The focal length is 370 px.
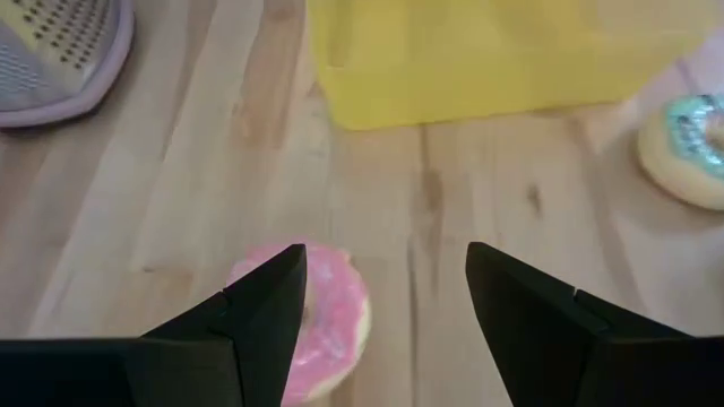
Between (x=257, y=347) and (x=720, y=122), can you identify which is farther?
(x=720, y=122)

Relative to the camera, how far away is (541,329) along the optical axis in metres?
0.07

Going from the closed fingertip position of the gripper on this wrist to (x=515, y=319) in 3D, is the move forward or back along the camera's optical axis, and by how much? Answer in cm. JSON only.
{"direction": "back", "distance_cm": 2.9}

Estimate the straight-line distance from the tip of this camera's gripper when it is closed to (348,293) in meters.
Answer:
0.08

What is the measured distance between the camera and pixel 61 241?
0.24m

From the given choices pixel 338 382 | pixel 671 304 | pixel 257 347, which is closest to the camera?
pixel 257 347

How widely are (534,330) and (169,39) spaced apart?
1.215 ft

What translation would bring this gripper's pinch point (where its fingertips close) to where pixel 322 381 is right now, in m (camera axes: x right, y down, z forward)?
(-0.028, 0.067, 0.062)

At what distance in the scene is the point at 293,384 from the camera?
0.17m

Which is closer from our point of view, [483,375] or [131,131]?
[483,375]

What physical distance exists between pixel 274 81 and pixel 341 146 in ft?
0.28

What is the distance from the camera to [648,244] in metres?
0.22

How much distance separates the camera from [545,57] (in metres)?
0.22

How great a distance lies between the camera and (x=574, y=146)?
259mm

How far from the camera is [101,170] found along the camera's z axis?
10.34 inches

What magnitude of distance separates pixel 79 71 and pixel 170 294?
0.593ft

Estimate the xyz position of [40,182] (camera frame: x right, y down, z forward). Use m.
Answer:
(-0.228, -0.012, 0.259)

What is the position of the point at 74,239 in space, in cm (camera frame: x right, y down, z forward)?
(-18.7, 2.6, 23.7)

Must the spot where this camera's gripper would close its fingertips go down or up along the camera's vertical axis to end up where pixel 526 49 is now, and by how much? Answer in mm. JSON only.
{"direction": "up", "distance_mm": 109}

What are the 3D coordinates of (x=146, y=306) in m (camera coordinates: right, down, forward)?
(-0.126, 0.063, 0.215)

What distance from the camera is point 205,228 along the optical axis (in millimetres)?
238

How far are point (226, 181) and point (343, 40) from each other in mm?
162

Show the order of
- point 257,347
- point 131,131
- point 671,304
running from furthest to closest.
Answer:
point 131,131 > point 671,304 > point 257,347

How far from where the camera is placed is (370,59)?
0.31 m

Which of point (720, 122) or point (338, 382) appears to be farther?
point (720, 122)

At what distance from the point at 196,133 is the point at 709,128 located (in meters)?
0.35

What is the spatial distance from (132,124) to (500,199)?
0.28m
